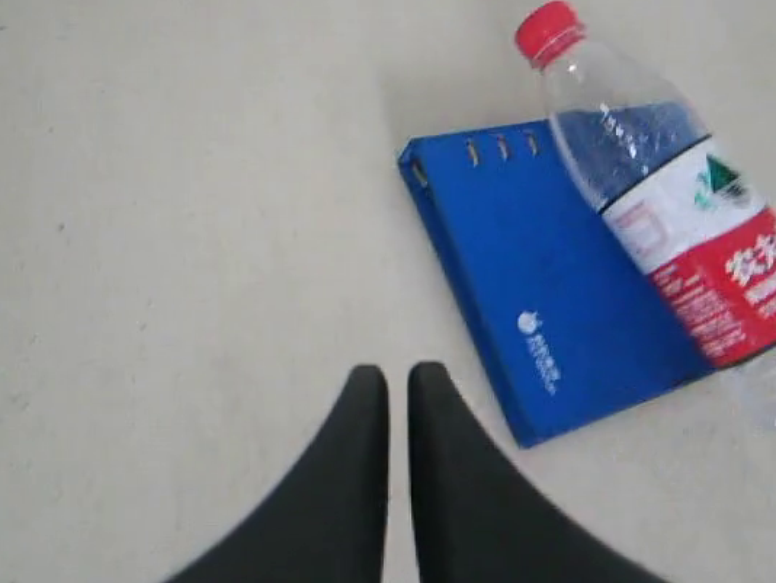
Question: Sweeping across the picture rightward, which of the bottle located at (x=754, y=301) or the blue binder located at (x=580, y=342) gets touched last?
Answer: The bottle.

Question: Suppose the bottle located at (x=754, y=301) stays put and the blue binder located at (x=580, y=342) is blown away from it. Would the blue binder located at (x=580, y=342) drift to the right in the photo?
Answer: No.

